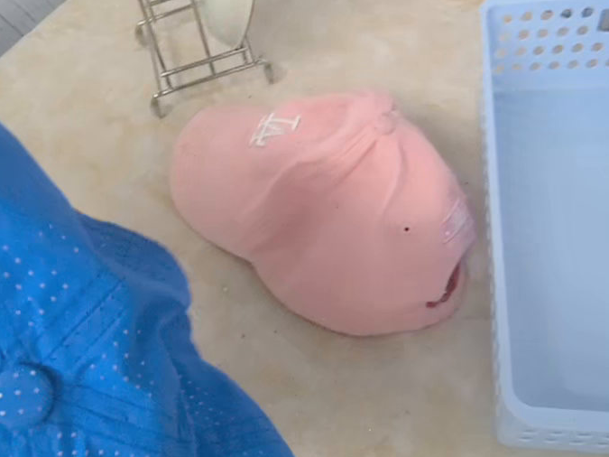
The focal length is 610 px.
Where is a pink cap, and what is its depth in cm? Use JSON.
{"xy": [316, 183], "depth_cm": 42.5}
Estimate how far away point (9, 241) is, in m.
0.14
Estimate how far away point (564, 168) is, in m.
0.48
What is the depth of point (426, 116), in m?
0.53
